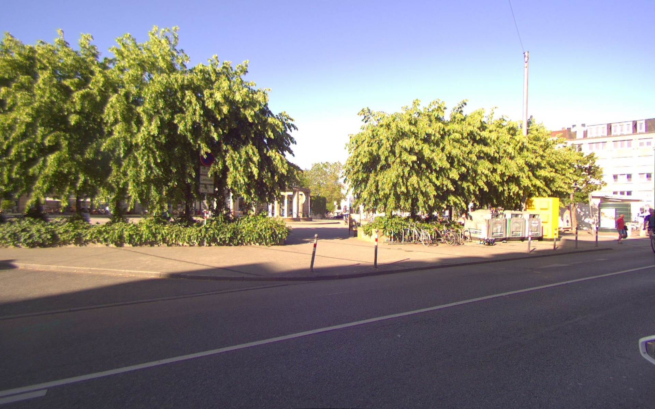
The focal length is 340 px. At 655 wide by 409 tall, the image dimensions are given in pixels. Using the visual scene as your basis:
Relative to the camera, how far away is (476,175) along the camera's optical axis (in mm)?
17826

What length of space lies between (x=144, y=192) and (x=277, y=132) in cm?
589

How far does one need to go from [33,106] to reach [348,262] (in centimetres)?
1091

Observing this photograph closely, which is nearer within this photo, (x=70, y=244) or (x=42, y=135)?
(x=42, y=135)

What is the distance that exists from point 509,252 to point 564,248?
139 inches

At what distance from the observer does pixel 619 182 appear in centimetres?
6486

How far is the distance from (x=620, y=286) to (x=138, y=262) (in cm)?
1129

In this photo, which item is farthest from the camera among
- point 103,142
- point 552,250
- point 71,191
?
point 552,250

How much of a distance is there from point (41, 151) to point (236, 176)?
6.63 meters

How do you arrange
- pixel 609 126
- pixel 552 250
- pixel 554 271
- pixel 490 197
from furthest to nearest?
pixel 609 126, pixel 490 197, pixel 552 250, pixel 554 271

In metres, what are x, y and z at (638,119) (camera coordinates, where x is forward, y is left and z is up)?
(64.18, -58.90, 16.01)

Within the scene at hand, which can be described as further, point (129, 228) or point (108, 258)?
point (129, 228)

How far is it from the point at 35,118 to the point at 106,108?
7.84 ft

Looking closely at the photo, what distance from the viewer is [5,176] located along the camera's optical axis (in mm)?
11558

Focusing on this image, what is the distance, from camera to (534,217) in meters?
18.7

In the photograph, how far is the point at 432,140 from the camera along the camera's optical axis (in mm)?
16738

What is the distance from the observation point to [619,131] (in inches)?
2570

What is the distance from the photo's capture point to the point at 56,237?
478 inches

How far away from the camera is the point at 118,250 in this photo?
11.1 meters

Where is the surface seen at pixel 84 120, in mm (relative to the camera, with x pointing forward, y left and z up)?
(11910, 8705, 2954)

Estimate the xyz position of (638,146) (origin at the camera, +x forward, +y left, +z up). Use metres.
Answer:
(63.34, -58.13, 11.07)

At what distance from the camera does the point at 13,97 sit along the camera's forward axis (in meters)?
10.2

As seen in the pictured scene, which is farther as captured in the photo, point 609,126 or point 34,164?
point 609,126
